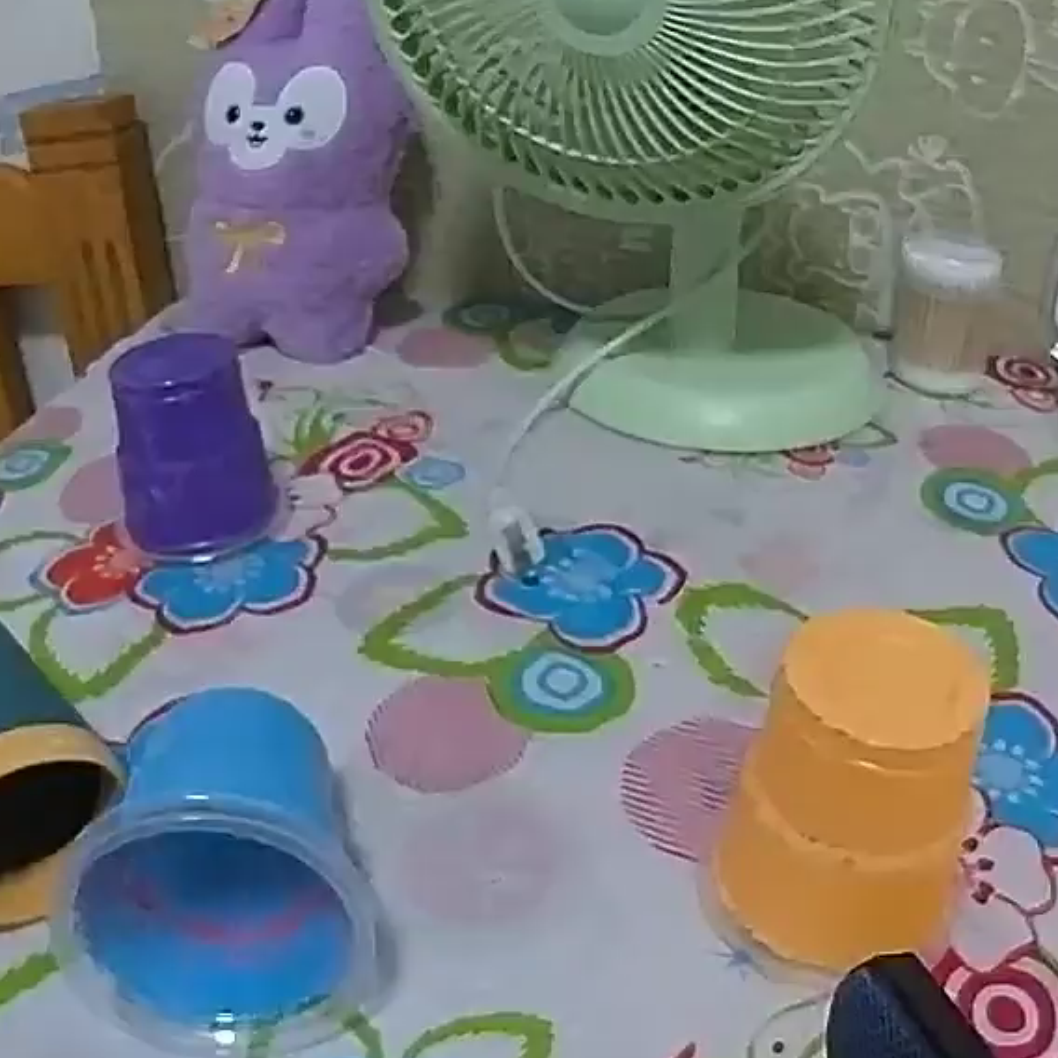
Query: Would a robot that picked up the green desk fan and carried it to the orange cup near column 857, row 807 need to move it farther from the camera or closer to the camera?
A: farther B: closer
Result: B
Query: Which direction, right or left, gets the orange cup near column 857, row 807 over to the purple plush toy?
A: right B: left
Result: B
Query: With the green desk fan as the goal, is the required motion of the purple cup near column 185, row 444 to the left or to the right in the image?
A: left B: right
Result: B
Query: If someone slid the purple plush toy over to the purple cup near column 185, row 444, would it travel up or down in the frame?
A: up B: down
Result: B
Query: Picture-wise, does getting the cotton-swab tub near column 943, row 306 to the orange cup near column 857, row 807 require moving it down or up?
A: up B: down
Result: B
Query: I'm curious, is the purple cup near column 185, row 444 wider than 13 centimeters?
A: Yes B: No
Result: B
